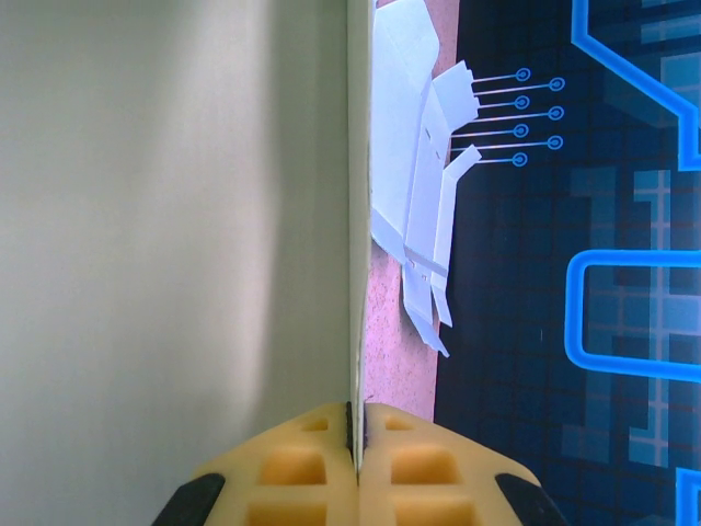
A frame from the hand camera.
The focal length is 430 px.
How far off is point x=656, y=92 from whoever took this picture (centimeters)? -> The camera is 47.0 centimeters from point x=656, y=92.
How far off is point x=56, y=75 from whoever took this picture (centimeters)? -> The camera is 12.2 centimeters from point x=56, y=75.
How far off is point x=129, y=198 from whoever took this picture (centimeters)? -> The camera is 14.4 centimeters from point x=129, y=198.
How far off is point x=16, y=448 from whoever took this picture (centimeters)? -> The camera is 11.6 centimeters from point x=16, y=448.
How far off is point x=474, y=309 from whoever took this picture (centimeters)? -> The camera is 52.4 centimeters from point x=474, y=309.
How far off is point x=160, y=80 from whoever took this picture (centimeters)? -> The camera is 15.4 centimeters from point x=160, y=80.
